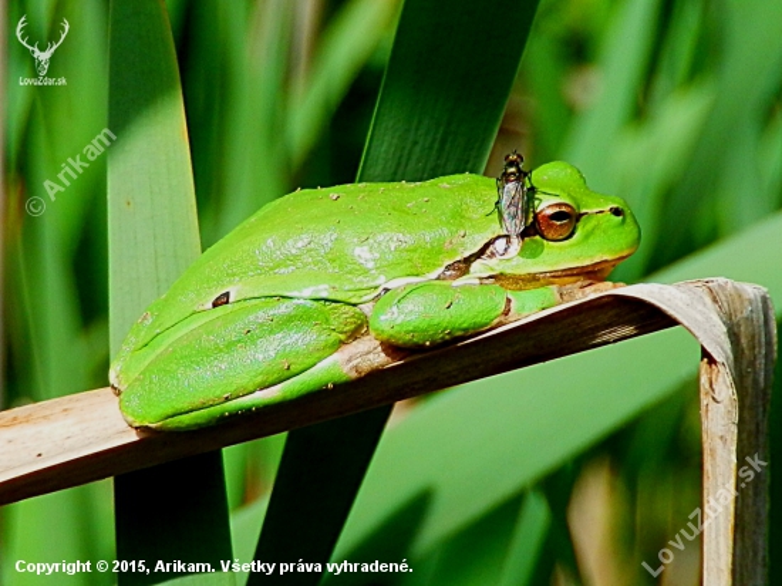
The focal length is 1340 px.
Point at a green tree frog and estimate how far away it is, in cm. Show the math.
Location: (357, 290)
Edges: (110, 371), (622, 201)
Size in the image = sqrt((622 - 110)^2 + (371 - 201)^2) = 539 px
Real size: about 4.2 cm
Distance from the camera = focal length * real size / size in the image = 1340 * 4.2 / 539 = 10.4 cm
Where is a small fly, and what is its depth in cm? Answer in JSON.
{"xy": [513, 198], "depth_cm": 10.7}
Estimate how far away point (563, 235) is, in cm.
10.9
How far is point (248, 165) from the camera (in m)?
0.11
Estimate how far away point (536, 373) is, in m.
0.10
